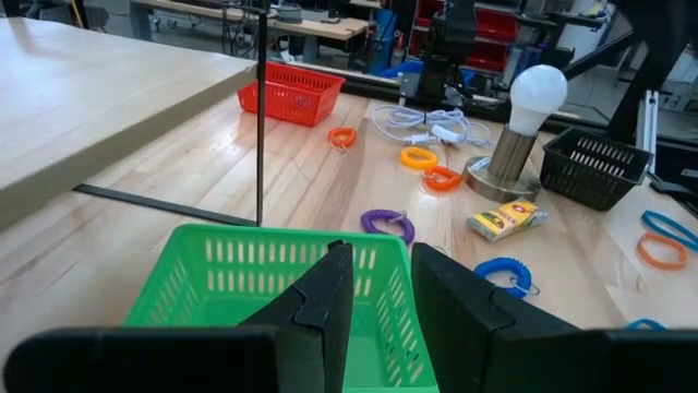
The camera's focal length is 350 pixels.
How far left/right, up/down and in/out from the fingertips is the green basket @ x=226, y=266? Round it.
Left: 10 cm / down: 7 cm / forward: 12 cm
How much further along its pointing direction must the tool tip go to reach the level of the yellow printed packet? Round it.
~25 cm
On which side, left or right, of the fingers is the yellow printed packet?
Right
